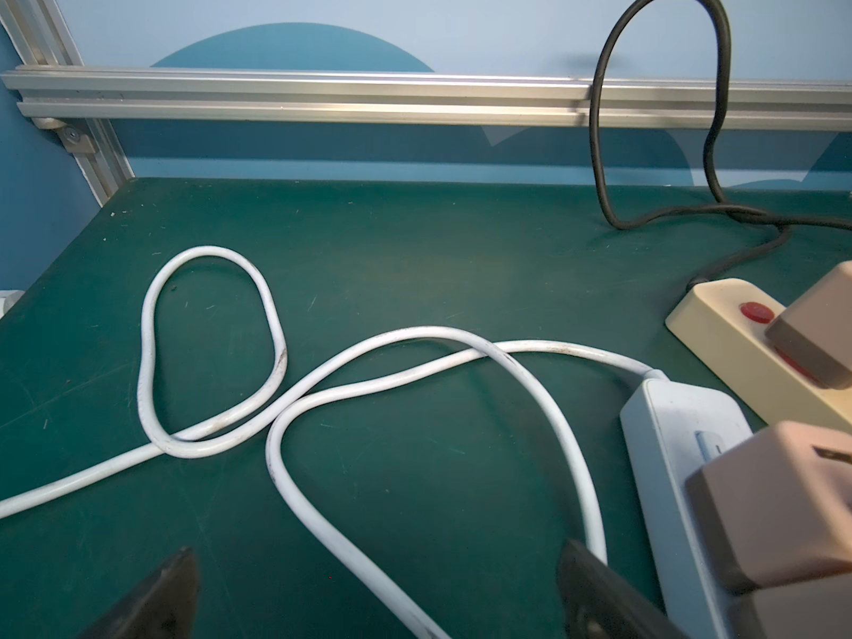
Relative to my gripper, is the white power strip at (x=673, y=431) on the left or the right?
Right.
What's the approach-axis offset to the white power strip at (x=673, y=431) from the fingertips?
Around 6.5 cm.
